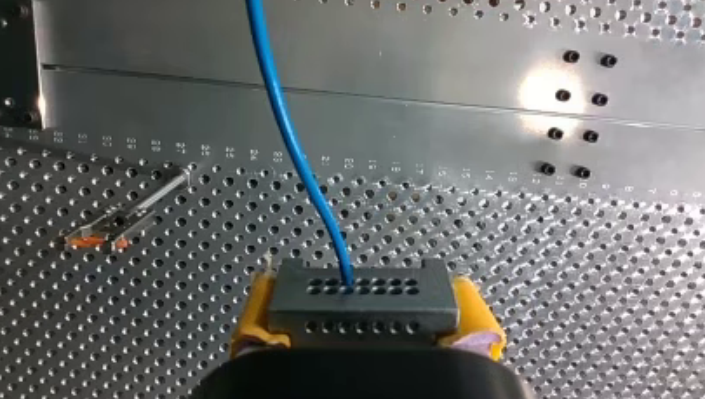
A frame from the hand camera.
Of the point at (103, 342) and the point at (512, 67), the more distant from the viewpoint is the point at (103, 342).
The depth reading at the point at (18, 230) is 18.1 inches.
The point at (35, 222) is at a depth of 17.9 inches.
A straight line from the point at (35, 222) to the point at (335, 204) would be 10.1 inches long.
